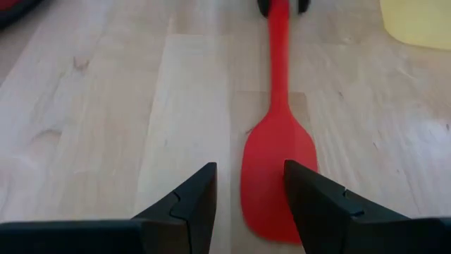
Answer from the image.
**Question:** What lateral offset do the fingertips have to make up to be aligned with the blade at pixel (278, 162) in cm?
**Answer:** 1.7 cm to the right

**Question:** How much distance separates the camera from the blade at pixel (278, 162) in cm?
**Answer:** 12.0 cm

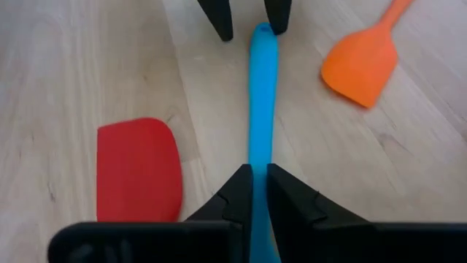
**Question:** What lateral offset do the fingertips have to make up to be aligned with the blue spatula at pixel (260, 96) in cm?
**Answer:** 0.4 cm to the right

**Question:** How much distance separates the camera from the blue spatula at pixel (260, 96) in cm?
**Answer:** 13.2 cm

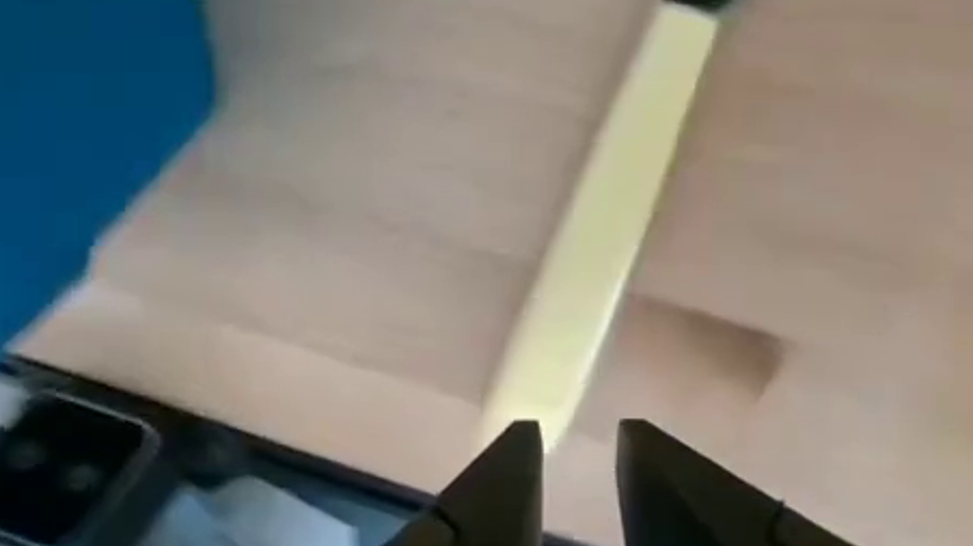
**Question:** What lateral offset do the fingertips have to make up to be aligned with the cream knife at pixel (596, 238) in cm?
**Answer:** 0.5 cm to the right

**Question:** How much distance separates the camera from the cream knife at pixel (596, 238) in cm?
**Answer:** 12.2 cm

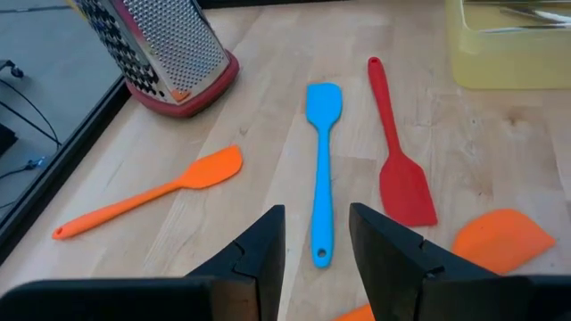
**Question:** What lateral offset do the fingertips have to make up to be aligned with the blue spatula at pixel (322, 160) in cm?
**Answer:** 2.2 cm to the right

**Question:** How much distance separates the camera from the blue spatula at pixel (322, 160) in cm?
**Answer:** 27.7 cm

